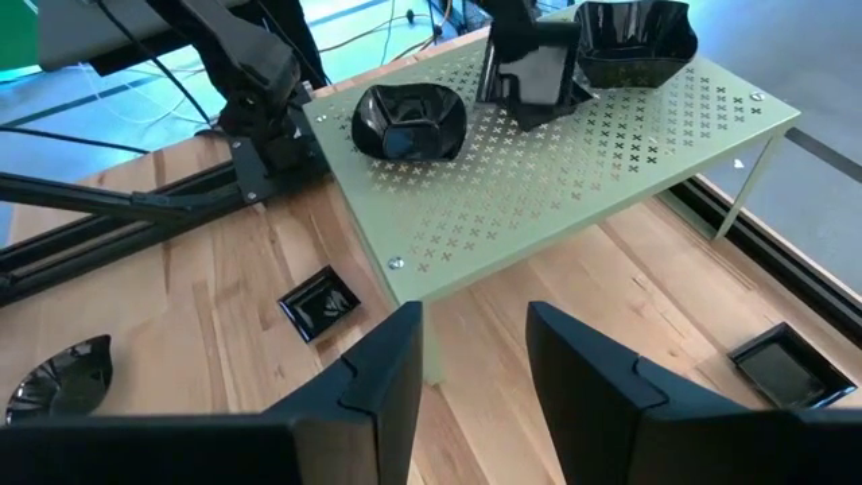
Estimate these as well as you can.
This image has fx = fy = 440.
Input: Give me the depth of the small square plate near (321, 301). In centimeters, please.
Output: approximately 42.8 centimeters
Input: Determine whether the small square plate near (321, 301) is wider than 5 centimeters.
Output: yes
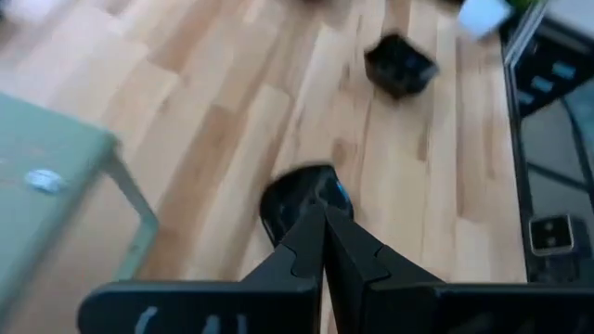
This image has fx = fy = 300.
Input: Give me the depth of the wavy black dish near (401, 70). In centimeters, please.
Output: approximately 39.2 centimeters
Input: Determine whether the wavy black dish near (401, 70) is wider than 20 centimeters.
Output: no
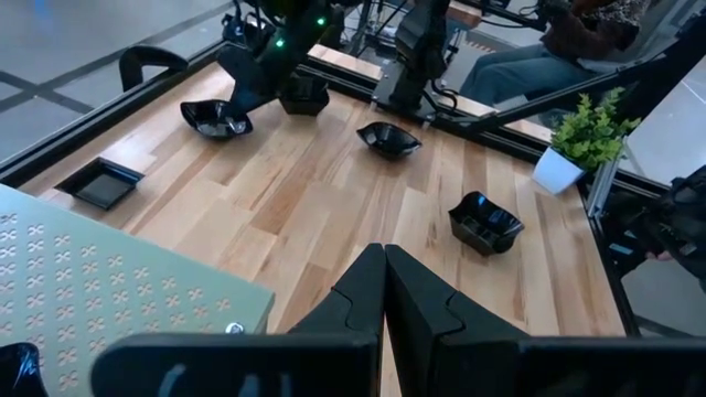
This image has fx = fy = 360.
Input: Give me the depth of the wavy black dish near (487, 226). In centimeters, please.
Output: approximately 48.7 centimeters
